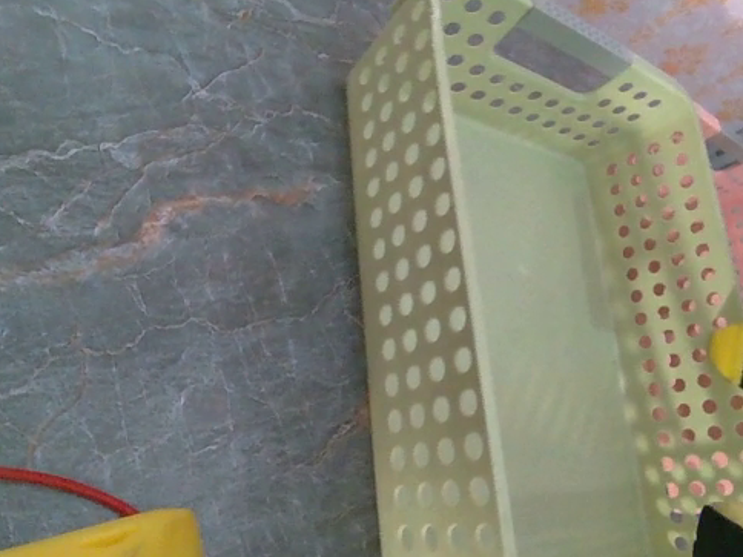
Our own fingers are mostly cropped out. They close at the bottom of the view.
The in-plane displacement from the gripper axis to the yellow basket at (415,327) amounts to 0.5 in to the left and 1.3 in down.
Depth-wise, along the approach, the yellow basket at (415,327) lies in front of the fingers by 5.3 in.
